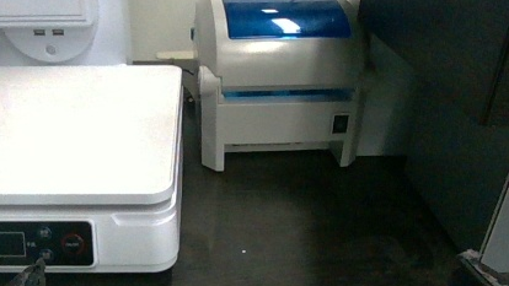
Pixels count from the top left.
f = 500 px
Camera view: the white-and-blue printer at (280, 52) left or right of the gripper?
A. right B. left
A
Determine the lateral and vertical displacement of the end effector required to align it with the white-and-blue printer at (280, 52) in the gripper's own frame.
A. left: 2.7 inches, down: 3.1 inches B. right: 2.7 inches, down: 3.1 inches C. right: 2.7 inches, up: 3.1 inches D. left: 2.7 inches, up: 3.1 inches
B
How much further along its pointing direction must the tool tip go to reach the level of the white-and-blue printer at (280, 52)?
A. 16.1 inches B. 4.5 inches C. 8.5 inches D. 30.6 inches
A
